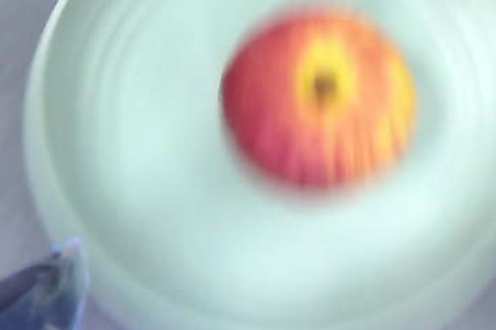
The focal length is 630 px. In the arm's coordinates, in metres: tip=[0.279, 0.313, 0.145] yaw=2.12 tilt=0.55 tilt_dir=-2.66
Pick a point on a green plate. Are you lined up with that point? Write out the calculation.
Green plate: at (245, 275)
Spot straight below the gripper: (290, 257)
Offset right in the image ~ -0.019 m
Offset up in the image ~ -0.007 m
Image right, in the arm's axes = (cos(yaw), sin(yaw)) = (cos(2.12), sin(2.12)) = (-0.522, 0.853)
Image up, in the arm's axes = (-sin(yaw), cos(yaw)) = (-0.853, -0.522)
Move = offset right * image right + offset up * image up = -0.019 * (-0.522, 0.853) + (-0.007) * (-0.853, -0.522) = (0.016, -0.013) m
Target = tip + move = (0.279, 0.313) + (0.016, -0.013) = (0.295, 0.300) m
Length of the move = sqrt(0.016**2 + (-0.013)**2) = 0.021 m
Lined up (within 0.02 m)? 0.021 >= 0.02, so no
